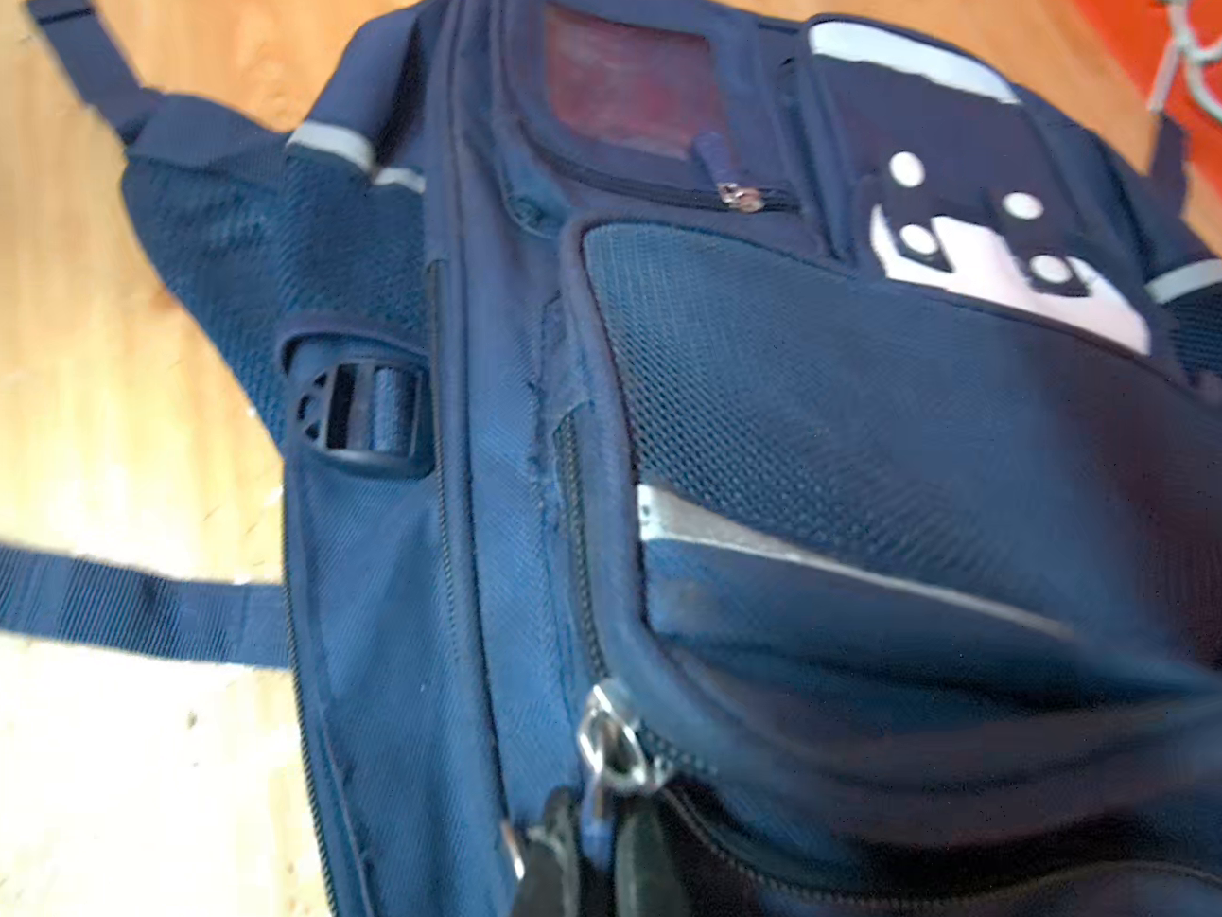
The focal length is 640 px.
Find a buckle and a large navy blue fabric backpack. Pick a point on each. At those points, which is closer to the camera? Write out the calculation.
Buckle: at (364, 403), depth: about 19.3 cm
Large navy blue fabric backpack: at (686, 564), depth: about 11.2 cm
Comparison: 11.2 < 19.3
Closer: large navy blue fabric backpack
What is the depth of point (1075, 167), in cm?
26.8
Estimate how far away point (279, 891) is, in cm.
18.6
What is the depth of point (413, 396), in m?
0.194
